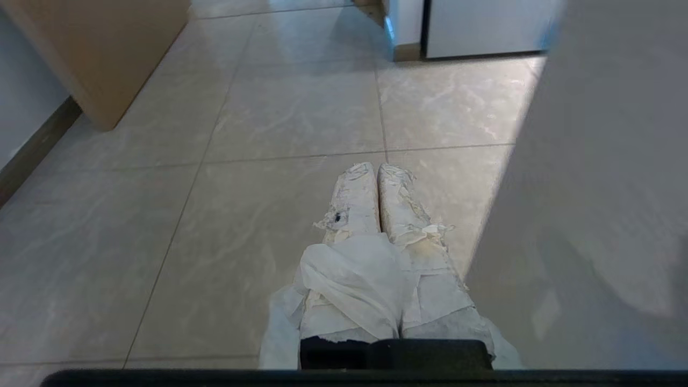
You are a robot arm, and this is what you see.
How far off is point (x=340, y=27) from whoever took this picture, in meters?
about 1.794 m

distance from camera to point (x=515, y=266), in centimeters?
about 31.4 cm

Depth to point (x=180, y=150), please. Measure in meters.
about 1.218 m

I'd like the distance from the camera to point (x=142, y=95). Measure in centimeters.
about 148.6 cm

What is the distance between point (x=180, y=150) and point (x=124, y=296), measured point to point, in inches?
about 21.7 in

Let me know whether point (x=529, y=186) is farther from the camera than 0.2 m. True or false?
true

